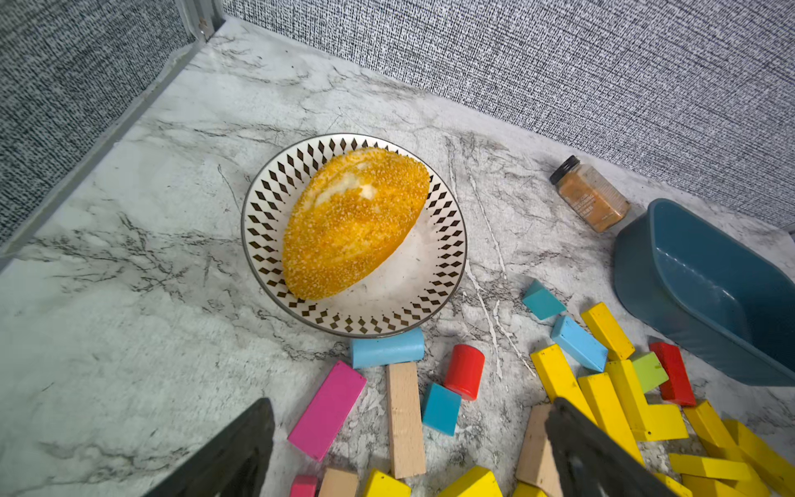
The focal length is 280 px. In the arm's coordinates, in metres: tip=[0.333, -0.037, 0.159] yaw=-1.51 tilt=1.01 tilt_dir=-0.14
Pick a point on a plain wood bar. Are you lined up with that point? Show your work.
Plain wood bar: at (404, 417)
Where the gripper would land if lowered straight down: (352, 415)
Offset right in the image ≈ 0.039 m
Offset up in the image ≈ -0.001 m
Image right, in the arm's axes = (cos(yaw), sin(yaw)) = (cos(-1.51), sin(-1.51)) = (0.061, -0.998)
Image up, in the arm's axes = (-sin(yaw), cos(yaw)) = (0.998, 0.061)
Move = offset right × image right + offset up × image up = 0.039 × (0.061, -0.998) + (-0.001) × (0.998, 0.061) = (0.001, -0.039) m
New position = tip + move = (0.333, -0.037) + (0.001, -0.039) = (0.334, -0.076) m
Length of the move = √(0.001² + (-0.039)²) = 0.039 m
Lined up (within 0.02 m)? 0.039 ≥ 0.02, so no
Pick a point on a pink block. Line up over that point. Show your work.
Pink block: at (327, 408)
Where the gripper would land if lowered straight down: (352, 415)
Offset right in the image ≈ -0.020 m
Offset up in the image ≈ 0.004 m
Image right, in the arm's axes = (cos(yaw), sin(yaw)) = (cos(-1.51), sin(-1.51)) = (0.061, -0.998)
Image up, in the arm's axes = (-sin(yaw), cos(yaw)) = (0.998, 0.061)
Move = offset right × image right + offset up × image up = -0.020 × (0.061, -0.998) + 0.004 × (0.998, 0.061) = (0.003, 0.020) m
New position = tip + move = (0.333, -0.037) + (0.003, 0.020) = (0.336, -0.017) m
Length of the move = √(0.003² + 0.020²) = 0.02022 m
Lined up already (within 0.02 m)? 0.02022 ≥ 0.02, so no
